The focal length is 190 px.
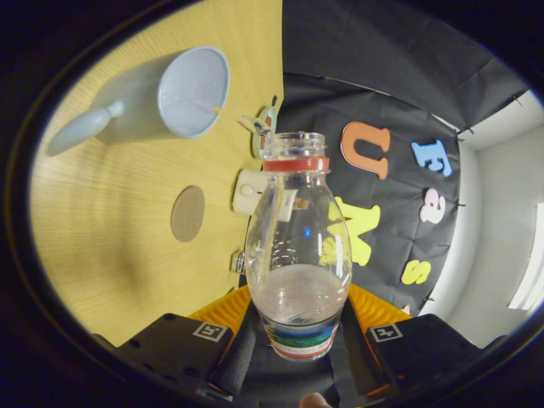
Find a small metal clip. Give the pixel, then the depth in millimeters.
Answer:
(239, 261), 630 millimeters

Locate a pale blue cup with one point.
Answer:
[169, 97]

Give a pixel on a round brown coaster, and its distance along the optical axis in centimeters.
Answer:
(187, 213), 34.9 centimeters

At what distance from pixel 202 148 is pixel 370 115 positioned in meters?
0.96

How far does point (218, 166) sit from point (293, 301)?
1.369 feet

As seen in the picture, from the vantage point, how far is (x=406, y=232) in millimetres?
861

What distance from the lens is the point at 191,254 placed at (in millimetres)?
377

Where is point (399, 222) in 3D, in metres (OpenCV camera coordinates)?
(0.705, 0.114, 0.859)

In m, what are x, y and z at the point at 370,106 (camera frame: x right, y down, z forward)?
(0.546, -0.677, 0.837)

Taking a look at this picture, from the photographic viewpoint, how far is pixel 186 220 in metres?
0.35

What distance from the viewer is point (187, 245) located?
14.16 inches

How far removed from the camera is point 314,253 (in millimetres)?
86

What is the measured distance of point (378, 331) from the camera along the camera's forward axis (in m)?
0.06

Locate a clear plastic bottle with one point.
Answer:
(298, 243)

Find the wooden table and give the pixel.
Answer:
[119,249]

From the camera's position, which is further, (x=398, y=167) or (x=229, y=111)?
(x=398, y=167)

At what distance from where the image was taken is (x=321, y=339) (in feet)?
0.30

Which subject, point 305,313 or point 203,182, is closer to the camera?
point 305,313

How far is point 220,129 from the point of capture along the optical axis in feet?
1.31

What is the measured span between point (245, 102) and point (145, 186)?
414mm

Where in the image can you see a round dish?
(266,127)

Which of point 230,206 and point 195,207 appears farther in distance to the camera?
point 230,206

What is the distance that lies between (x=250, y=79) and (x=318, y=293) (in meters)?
0.61
